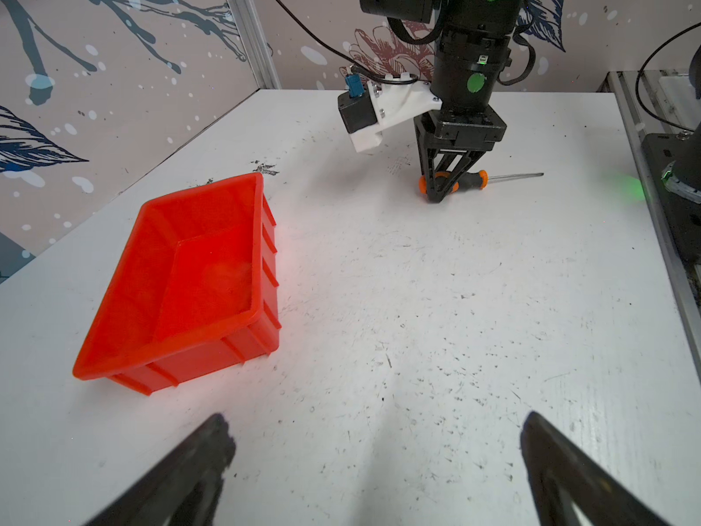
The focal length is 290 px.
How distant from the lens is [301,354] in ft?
0.850

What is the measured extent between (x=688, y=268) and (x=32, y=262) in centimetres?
73.7

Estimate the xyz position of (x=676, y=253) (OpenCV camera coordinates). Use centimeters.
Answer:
(29.5, -0.8, 24.5)

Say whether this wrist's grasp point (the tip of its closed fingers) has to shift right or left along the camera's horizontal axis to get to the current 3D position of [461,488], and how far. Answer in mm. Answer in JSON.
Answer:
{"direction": "right", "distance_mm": 62}

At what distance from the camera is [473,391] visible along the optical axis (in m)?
0.212

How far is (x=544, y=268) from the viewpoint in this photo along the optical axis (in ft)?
0.863

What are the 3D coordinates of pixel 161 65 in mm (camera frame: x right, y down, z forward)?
(-346, -342, 564)

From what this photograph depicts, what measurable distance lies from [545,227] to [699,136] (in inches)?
5.88

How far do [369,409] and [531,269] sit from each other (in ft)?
0.615

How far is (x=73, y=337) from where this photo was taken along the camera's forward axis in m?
0.323

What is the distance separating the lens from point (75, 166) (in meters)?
0.486

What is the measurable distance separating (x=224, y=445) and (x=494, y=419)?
0.581ft

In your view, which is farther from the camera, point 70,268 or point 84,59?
point 84,59

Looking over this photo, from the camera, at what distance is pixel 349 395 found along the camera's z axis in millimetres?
229

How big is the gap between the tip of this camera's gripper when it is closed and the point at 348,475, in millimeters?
131

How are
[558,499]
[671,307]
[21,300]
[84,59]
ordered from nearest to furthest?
[558,499]
[671,307]
[21,300]
[84,59]

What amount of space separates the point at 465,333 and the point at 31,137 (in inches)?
24.23

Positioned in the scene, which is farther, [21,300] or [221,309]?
[21,300]

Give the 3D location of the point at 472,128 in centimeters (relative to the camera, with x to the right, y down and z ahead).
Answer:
(10.9, -11.2, 25.2)

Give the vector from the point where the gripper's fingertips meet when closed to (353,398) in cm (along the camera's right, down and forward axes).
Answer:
(-0.3, 4.7, 13.2)

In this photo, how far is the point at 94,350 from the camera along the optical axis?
232mm

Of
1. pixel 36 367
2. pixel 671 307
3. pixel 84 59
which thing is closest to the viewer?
pixel 671 307

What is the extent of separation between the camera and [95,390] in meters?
0.278

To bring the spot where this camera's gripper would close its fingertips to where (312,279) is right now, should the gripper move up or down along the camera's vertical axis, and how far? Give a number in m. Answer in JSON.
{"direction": "up", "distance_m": 0.033}

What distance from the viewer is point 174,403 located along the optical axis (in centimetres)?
25.4

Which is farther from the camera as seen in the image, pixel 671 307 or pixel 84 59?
pixel 84 59

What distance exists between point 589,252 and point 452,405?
194mm
